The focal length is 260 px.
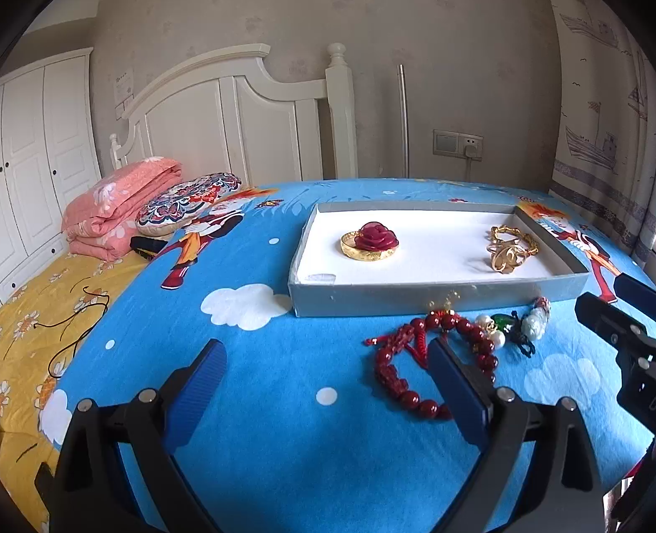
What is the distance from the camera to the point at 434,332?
0.17 meters

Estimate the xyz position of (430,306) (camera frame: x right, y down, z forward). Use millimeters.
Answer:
(78, 30, 182)

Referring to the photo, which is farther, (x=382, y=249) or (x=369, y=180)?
(x=369, y=180)

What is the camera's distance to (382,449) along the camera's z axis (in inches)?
4.25

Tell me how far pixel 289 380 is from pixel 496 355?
0.471 feet

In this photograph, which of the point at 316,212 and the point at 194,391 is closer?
the point at 194,391

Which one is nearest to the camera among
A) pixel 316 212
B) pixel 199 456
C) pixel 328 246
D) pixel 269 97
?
pixel 199 456

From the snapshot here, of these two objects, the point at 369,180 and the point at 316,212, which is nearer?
the point at 316,212

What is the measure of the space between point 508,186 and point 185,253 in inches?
37.55

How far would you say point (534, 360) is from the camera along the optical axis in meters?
0.13

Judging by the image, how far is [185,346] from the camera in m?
0.18

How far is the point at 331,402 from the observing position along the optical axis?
136 millimetres

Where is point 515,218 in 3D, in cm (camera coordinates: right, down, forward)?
(26.7, -7.0, 29.2)

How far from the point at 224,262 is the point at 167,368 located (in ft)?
0.49

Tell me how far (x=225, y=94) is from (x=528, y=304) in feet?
3.61

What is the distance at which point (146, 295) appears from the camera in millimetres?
240

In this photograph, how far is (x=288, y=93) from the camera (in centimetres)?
73.4

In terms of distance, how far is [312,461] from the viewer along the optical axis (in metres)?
0.10

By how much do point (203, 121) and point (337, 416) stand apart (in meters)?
1.16

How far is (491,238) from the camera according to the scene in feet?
0.88

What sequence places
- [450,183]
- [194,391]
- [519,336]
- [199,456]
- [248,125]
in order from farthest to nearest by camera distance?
[248,125] → [450,183] → [519,336] → [199,456] → [194,391]

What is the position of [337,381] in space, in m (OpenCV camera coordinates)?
(0.006, 0.071, 0.149)

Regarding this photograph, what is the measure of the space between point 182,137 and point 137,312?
1.08 metres
